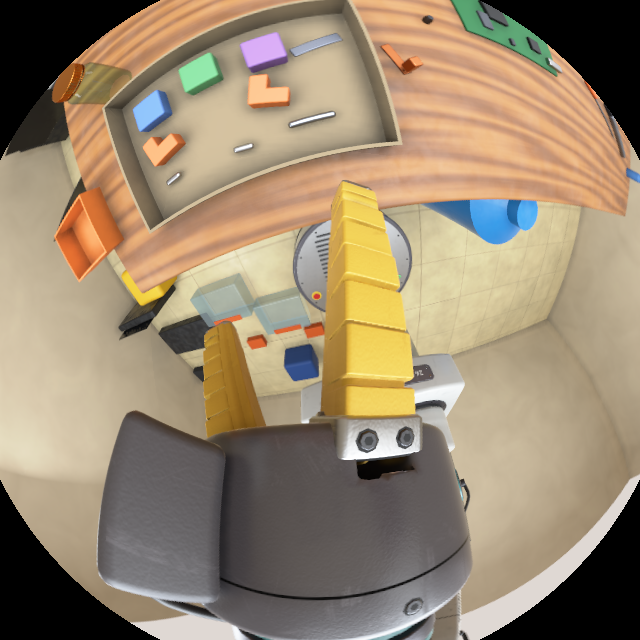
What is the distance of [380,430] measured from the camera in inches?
1.43

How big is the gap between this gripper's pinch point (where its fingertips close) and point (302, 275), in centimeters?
84.5

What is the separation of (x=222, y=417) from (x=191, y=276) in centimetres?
137.1

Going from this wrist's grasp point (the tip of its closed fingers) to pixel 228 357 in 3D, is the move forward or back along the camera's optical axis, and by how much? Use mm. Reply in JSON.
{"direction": "back", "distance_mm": 28}

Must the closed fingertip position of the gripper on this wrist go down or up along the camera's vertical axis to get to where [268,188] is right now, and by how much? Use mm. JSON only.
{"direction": "up", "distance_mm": 180}

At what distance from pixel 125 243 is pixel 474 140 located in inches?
25.73

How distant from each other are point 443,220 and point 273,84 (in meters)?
1.191

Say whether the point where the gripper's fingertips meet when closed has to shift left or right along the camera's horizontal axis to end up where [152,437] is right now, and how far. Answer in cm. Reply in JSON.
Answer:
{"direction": "left", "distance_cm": 2.4}

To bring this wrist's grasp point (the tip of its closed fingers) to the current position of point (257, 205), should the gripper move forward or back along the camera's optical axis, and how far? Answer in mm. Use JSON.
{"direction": "forward", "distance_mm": 140}

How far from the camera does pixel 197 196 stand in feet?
0.843

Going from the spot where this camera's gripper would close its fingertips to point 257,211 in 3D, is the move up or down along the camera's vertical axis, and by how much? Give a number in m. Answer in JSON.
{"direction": "up", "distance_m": 0.153}

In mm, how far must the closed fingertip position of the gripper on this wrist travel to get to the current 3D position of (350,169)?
237

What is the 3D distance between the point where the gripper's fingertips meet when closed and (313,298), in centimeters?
91.0

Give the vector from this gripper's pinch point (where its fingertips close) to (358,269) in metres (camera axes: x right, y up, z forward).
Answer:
(0.014, 0.003, -0.086)

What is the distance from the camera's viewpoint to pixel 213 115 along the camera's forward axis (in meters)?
0.177

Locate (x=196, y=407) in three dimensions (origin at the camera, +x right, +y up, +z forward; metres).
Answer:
(-1.154, -0.818, 1.672)

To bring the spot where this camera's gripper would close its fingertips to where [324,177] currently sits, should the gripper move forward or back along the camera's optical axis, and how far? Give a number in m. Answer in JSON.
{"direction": "forward", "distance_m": 0.119}

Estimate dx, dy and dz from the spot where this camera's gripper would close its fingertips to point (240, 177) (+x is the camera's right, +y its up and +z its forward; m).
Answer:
(-0.111, 0.195, 0.108)

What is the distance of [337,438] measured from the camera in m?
0.035

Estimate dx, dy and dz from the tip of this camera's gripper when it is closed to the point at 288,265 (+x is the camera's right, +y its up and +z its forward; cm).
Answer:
(-17.5, 29.9, 104.7)
